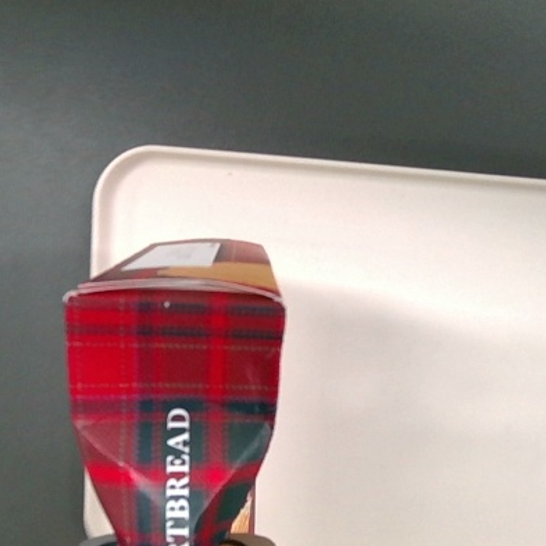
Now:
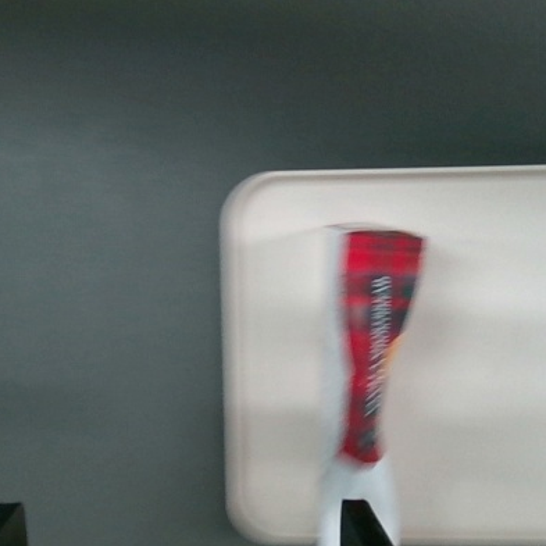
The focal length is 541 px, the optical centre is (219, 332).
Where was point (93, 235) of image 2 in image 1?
out of view
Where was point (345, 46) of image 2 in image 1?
[242, 11]
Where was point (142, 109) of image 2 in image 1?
[4, 53]
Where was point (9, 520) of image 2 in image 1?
on the gripper
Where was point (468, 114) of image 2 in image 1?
[371, 105]
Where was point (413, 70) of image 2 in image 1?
[315, 48]
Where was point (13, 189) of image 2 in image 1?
out of view
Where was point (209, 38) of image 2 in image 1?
out of view
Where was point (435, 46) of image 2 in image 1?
[340, 24]
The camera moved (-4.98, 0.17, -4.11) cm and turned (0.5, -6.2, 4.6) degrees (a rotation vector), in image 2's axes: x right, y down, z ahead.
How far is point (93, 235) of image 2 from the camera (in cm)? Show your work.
Match in image 1: out of view, so can't triangulate
Depth ≈ 37.7 cm
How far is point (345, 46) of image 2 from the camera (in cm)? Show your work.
Match in image 1: (242, 11)
Lens distortion: small
With the camera's turn undone = (242, 11) rotated by (-0.5, 6.2, -4.6) degrees = (275, 12)
Disparity in x = 275 − 345 = -70 px
Pixels from centre = 275 − 219 = 56 px
Depth = (focal length × move right − pixels from centre × move ahead) / disparity = (541 × (-4.98) − 56 × (-4.11)) / (-70) = (-2694.18 − (-230.16)) / (-70) = -2464.02 / (-70) = 35.2 cm
